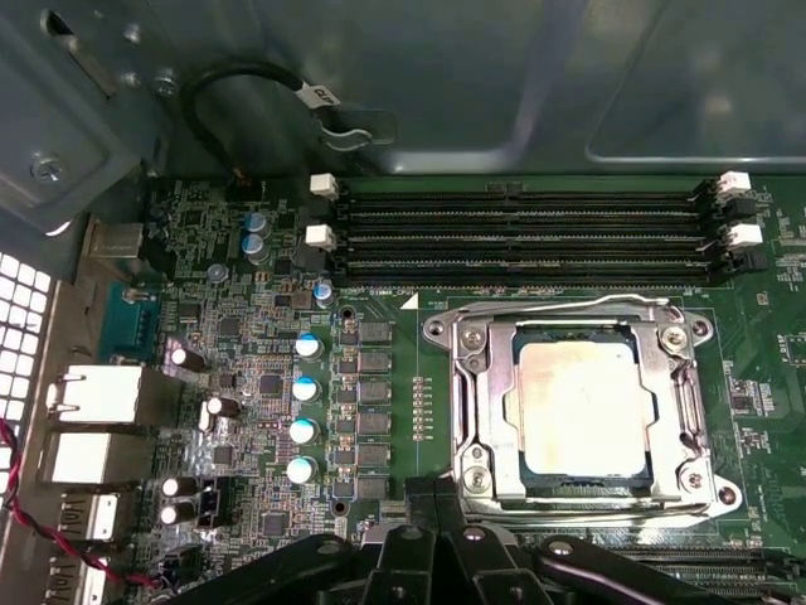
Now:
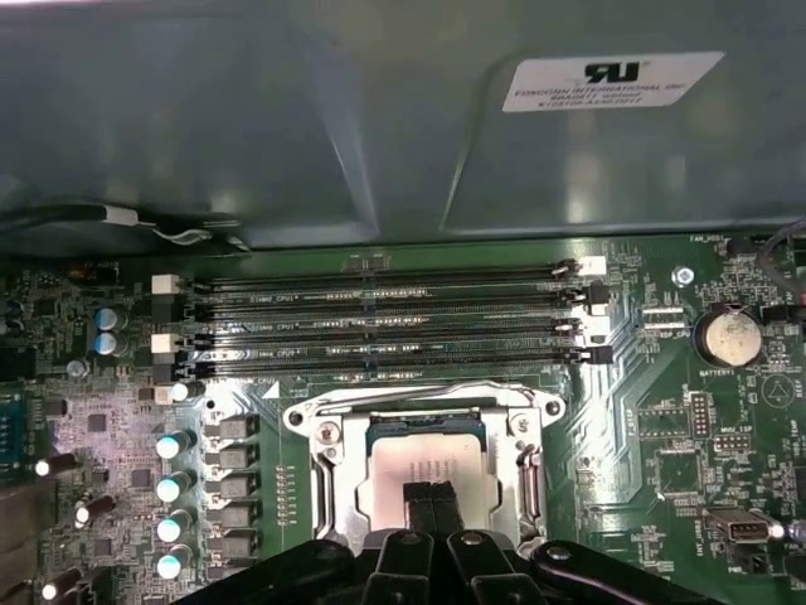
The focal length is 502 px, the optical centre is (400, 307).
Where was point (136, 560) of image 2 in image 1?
[257, 471]
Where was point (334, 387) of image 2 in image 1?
[474, 300]
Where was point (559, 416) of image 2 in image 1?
[707, 337]
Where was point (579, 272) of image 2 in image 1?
[723, 189]
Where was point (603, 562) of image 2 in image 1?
on the gripper
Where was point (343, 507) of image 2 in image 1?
[488, 416]
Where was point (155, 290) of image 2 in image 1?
[314, 187]
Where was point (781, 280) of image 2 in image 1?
out of view
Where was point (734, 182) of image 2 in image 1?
out of view
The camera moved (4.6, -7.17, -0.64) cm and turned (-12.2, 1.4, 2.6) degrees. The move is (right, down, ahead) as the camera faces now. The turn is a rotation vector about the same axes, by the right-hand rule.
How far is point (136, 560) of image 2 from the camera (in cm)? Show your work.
In image 1: (257, 471)
Lens distortion: small
With the camera's turn undone = (257, 471) rotated by (12.2, -1.4, -2.6) degrees = (255, 366)
Shift in y = 366 − 560 = -194 px
Pixels from centre = 366 − 307 = 59 px
Depth = (focal length × move down − pixels from centre × move ahead) ÷ shift = (502 × (-7.17) − 59 × (-0.64)) ÷ (-194) = (-3599.34 − (-37.76)) ÷ (-194) = -3561.58 ÷ (-194) = 18.4 cm
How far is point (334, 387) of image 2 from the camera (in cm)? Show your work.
In image 1: (474, 300)
Lens distortion: small
With the camera's turn undone = (474, 300) rotated by (12.2, -1.4, -2.6) degrees = (460, 188)
Shift in y = 188 − 387 = -199 px
Pixels from centre = 188 − 307 = -119 px
Depth = (focal length × move down − pixels from centre × move ahead) ÷ shift = (502 × (-7.17) − (-119) × (-0.64)) ÷ (-199) = (-3599.34 − 76.16) ÷ (-199) = -3675.5 ÷ (-199) = 18.5 cm
